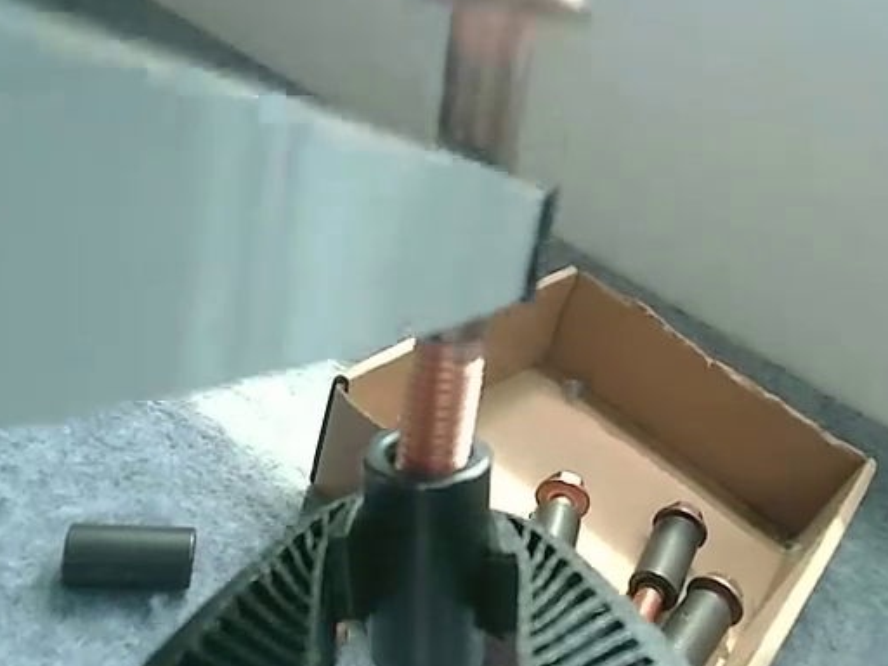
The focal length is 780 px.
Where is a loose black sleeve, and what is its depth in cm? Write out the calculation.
Location: (127, 555)
Endpoints: (127, 588), (129, 524)
Apparent span = sqrt((129 - 127)^2 + (588 - 524)^2) = 64 px
Actual span: about 1.8 cm
Depth = focal length * actual span / apparent span = 780 * 1.8 / 64 = 21.9 cm
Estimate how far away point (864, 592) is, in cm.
32.6
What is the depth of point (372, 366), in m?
0.262
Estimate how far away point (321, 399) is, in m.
0.321
